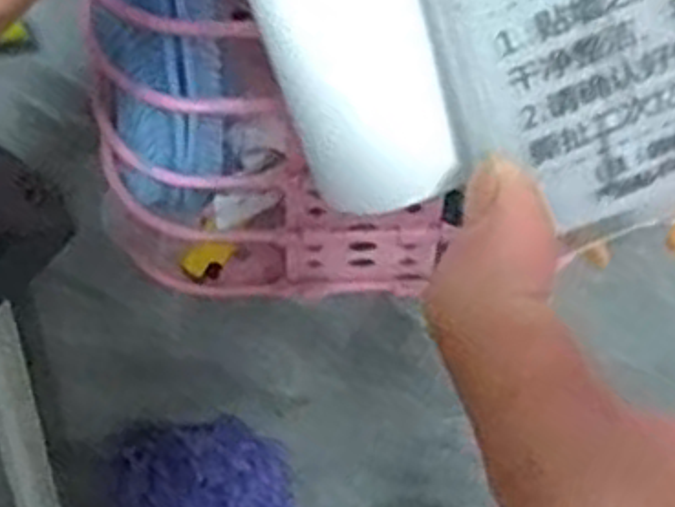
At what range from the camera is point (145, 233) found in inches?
23.81

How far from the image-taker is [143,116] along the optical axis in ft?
1.740

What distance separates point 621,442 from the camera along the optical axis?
0.601ft

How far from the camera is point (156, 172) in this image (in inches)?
21.49

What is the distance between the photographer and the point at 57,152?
0.735 m

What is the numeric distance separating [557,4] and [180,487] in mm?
783

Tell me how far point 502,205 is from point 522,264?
1.0 centimetres

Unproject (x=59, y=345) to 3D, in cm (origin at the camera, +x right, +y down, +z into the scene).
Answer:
(-21.1, 6.9, 87.3)

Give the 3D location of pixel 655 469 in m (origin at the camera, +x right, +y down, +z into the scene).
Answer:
(0.049, 0.033, 0.180)

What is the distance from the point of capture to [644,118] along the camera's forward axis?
20.1 cm

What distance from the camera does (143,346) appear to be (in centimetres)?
87.9

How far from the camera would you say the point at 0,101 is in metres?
0.691

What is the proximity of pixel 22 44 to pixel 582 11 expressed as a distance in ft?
1.781

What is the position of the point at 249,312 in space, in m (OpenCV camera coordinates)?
(-0.066, 0.044, 0.870)

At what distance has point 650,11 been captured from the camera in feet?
0.623
